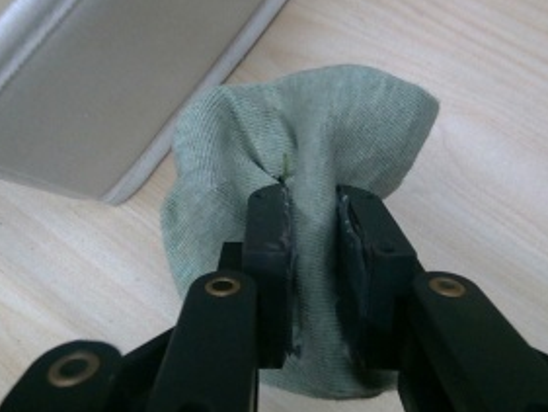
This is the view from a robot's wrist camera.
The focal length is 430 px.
**What depth would a depth sensor at the camera report for the bunched grey-green cloth at (320, 127), in cm?**
10.8

**The spot at pixel (114, 209) and the spot at pixel (320, 176): which one is nearer to the camera?**
spot at pixel (320, 176)

**Estimate the distance between the camera and the spot at pixel (119, 325). In cm, please.**
19.7

**How far off is the bunched grey-green cloth at (320, 127) from the spot at pixel (119, 325), in cm?**
14.3

